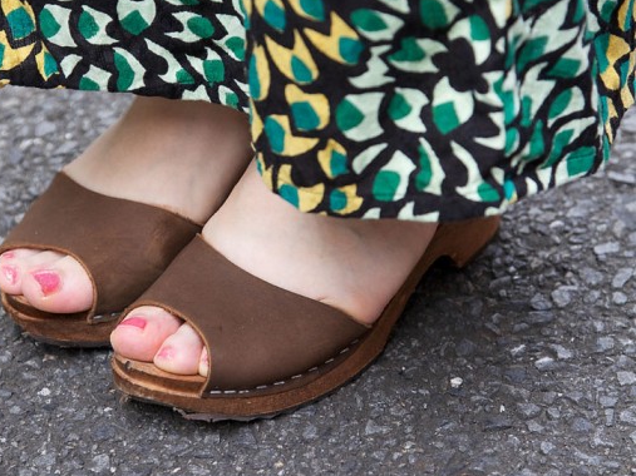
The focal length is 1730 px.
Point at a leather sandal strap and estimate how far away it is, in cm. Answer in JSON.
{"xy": [247, 320], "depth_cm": 87.4}
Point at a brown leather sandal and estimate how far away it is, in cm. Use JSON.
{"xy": [270, 333], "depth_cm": 87.3}
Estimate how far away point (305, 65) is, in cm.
77.6
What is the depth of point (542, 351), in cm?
90.6
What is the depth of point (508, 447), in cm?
85.0
